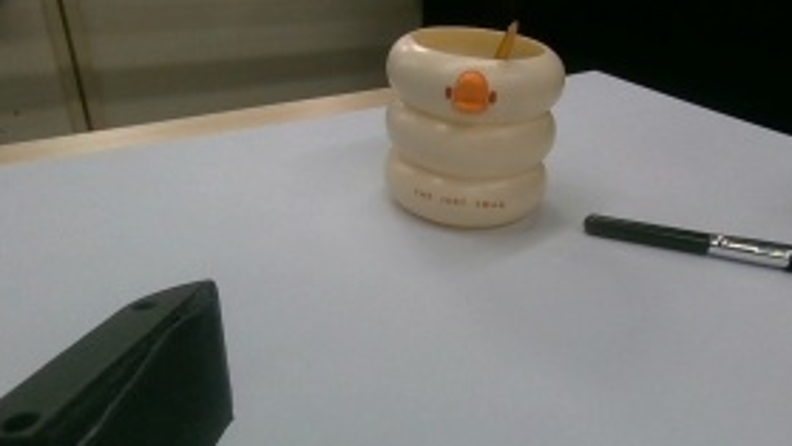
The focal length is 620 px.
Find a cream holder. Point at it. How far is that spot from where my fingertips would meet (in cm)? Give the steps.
Where the fingertips would meet: at (509, 303), depth ~ 11.4 cm
Cream holder: at (475, 129), depth ~ 33.5 cm
Forward = object depth - fingertip depth = 33.5 - 11.4 = 22.1 cm
Right of the fingertips ~ 0.0 cm
Down from the fingertips ~ -8.0 cm
Straight-line distance = sqrt(forward**2 + right**2 + down**2) = sqrt(22.1**2 + 0.0**2 + (-8.0)**2) = 23.5 cm
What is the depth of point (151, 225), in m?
0.341
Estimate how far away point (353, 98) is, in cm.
62.1
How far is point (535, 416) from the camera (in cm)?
24.4
